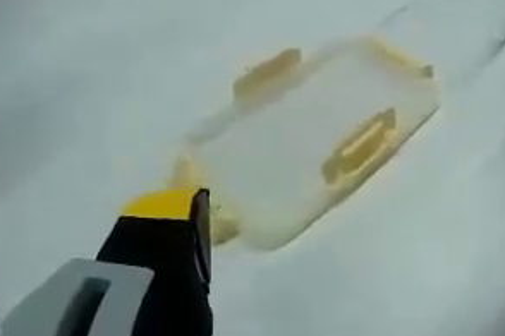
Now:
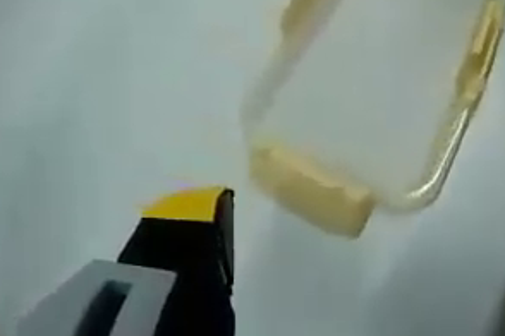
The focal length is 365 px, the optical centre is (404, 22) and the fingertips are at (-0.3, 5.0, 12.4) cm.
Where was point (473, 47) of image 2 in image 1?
[342, 152]
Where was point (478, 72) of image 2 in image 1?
[349, 172]
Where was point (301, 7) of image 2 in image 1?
[253, 82]
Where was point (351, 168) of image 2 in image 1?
[237, 202]
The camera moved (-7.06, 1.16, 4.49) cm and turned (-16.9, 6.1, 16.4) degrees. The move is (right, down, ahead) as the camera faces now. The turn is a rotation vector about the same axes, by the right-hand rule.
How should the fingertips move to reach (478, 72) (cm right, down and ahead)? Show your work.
In image 1: (349, 172)
Lens distortion: noticeable, but triangulation still works here
Corrected for the turn = (349, 172) rotated by (16.9, -6.1, -16.4) degrees = (342, 73)
Parallax in x = 342 - 478 = -136 px
Pixels from centre = 342 - 404 = -62 px
Depth = (focal length × move right - pixels from centre × move ahead) / parallax = (365 × (-7.06) - (-62) × 4.49) / (-136) = (-2576.9 - (-278.38)) / (-136) = -2298.52 / (-136) = 16.9 cm
Right of the camera = (x - centre x) × depth / focal length = (478 - 404) × 16.9 / 365 = 3.4 cm
Down from the camera = (y - centre y) × depth / focal length = (72 - 22) × 16.9 / 365 = 2.3 cm
Offset = (right, down, depth) - fingertips = (3.4, 2.3, 16.9) - (-0.3, 5.0, 12.4) = (3.7, -2.7, 4.5) cm
Between the fingers? no
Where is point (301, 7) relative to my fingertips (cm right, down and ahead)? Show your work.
In image 1: (253, 82)
Lens distortion: too large to triangulate
Estimated depth ≈ 19.5 cm
Right of the camera = (x - centre x) × depth / focal length = (301 - 404) × 19.5 / 365 = -5.5 cm
Down from the camera = (y - centre y) × depth / focal length = (7 - 22) × 19.5 / 365 = -0.8 cm
Offset = (right, down, depth) - fingertips = (-5.5, -0.8, 19.5) - (-0.3, 5.0, 12.4) = (-5.2, -5.8, 7.1) cm
Between the fingers? no
